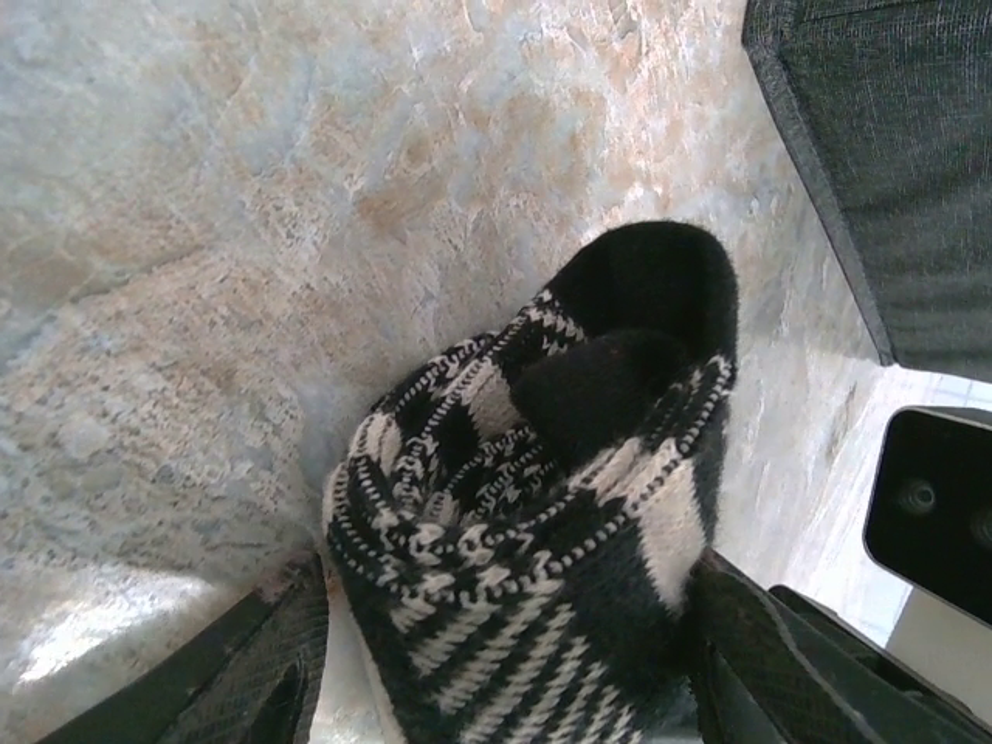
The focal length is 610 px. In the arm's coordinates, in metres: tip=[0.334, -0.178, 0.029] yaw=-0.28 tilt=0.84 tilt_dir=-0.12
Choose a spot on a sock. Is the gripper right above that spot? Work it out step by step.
Sock: at (487, 592)
Going straight down, the gripper lands at: (407, 527)
Offset right in the image ≈ -0.019 m, after correcting for the viewing angle (in raw pixels, the point is right of the landing spot)
Offset up in the image ≈ 0.019 m, after correcting for the viewing angle (in raw pixels, the point is below the landing spot)
Image right, in the arm's axes = (cos(yaw), sin(yaw)) = (cos(-0.28), sin(-0.28)) = (0.961, -0.276)
Image up, in the arm's axes = (-sin(yaw), cos(yaw)) = (0.276, 0.961)
Move = offset right × image right + offset up × image up = -0.019 × (0.961, -0.276) + 0.019 × (0.276, 0.961) = (-0.013, 0.024) m
Goal = tip + move = (0.334, -0.178) + (-0.013, 0.024) = (0.321, -0.154) m
Length of the move = √((-0.013)² + 0.024²) = 0.027 m
Lined up (within 0.02 m)? 0.027 ≥ 0.02, so no
